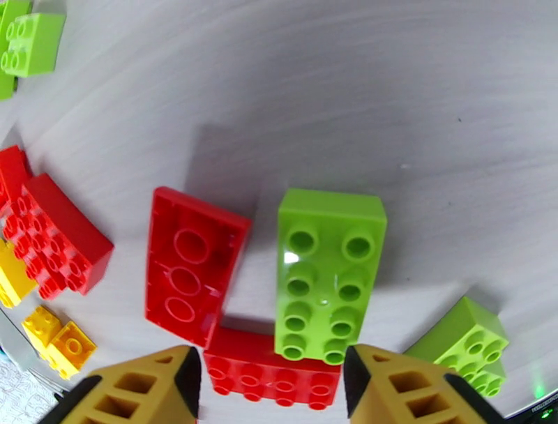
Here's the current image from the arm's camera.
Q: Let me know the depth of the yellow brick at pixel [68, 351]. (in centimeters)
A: 16.4 cm, roughly.
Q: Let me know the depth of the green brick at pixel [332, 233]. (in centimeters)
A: 8.2 cm, roughly.
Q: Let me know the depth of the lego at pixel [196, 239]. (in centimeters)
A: 9.3 cm, roughly.
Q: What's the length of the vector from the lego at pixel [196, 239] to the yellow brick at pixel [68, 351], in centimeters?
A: It comes to 18.3 cm.
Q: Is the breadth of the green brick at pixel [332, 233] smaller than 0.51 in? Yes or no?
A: No.
